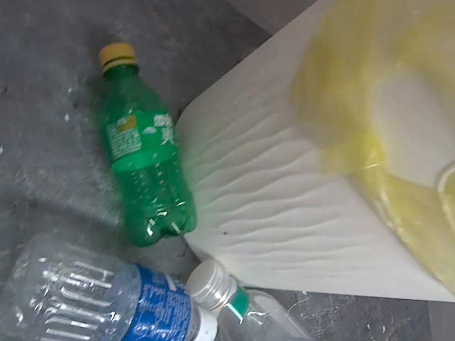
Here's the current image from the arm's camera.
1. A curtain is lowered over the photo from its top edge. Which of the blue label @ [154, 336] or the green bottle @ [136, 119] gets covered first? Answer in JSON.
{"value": "the green bottle"}
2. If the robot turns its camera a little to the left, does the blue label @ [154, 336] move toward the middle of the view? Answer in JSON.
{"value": "yes"}
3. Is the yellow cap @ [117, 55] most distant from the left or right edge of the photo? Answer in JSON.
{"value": "right"}
